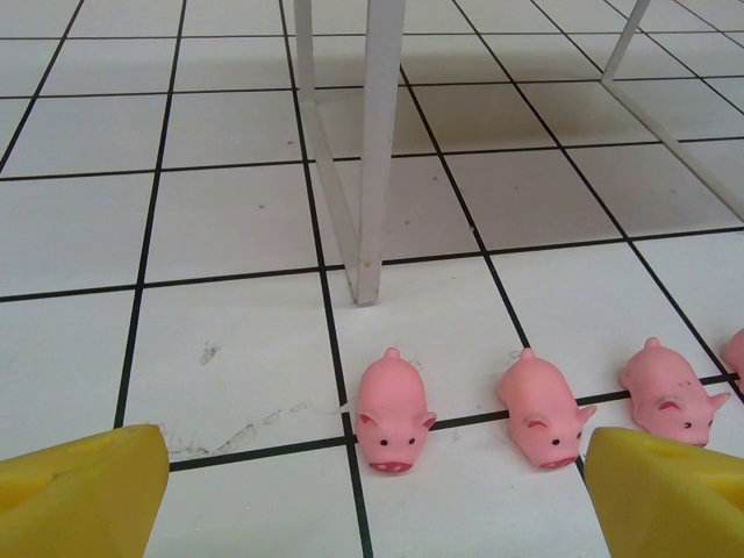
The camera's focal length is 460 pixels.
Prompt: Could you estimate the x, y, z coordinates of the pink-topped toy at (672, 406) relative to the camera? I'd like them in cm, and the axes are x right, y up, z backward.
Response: (13.2, -5.4, -19.9)

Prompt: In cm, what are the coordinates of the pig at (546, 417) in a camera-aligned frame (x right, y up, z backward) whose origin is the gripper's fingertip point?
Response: (7.2, -2.2, -9.7)

